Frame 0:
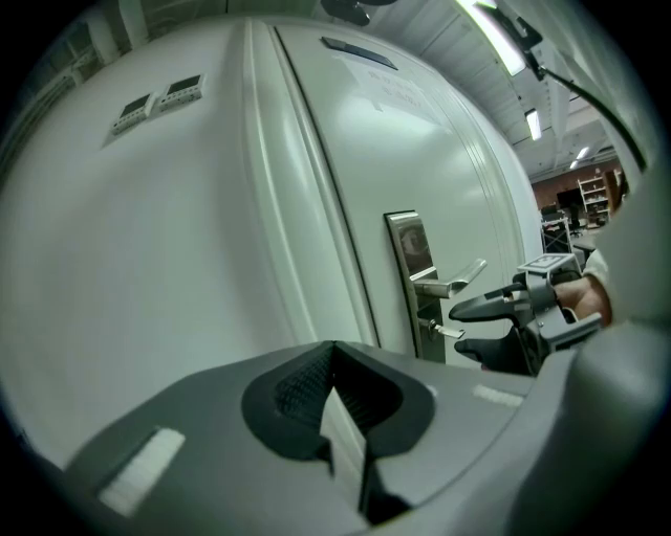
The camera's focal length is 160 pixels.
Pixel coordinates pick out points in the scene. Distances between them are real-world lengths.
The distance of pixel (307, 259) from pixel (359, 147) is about 20.3 centimeters.
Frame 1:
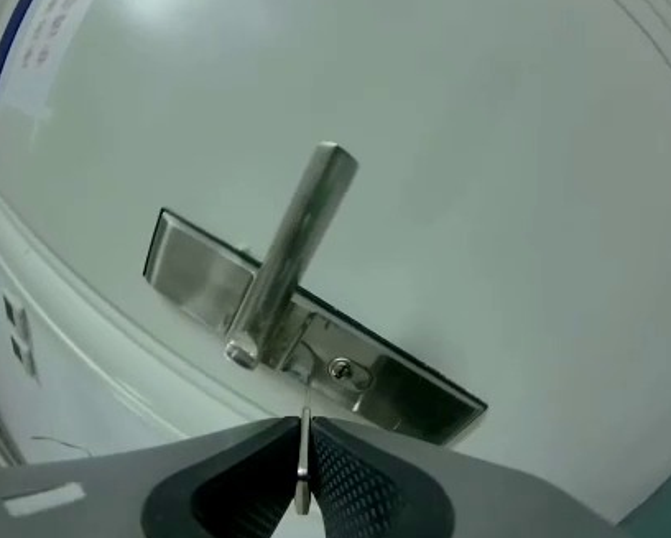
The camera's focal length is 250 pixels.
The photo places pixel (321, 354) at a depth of 17.5 centimeters.
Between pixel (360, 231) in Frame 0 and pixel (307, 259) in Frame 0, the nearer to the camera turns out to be pixel (307, 259) in Frame 0.
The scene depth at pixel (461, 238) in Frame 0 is 29.5 centimeters.
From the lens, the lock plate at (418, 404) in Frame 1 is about 17.9 centimeters away.
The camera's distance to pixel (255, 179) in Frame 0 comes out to 14.7 centimeters.
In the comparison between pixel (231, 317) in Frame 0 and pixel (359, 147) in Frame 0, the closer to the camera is pixel (231, 317) in Frame 0.
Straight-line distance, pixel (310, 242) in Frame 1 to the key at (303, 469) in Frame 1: 10.3 centimeters.
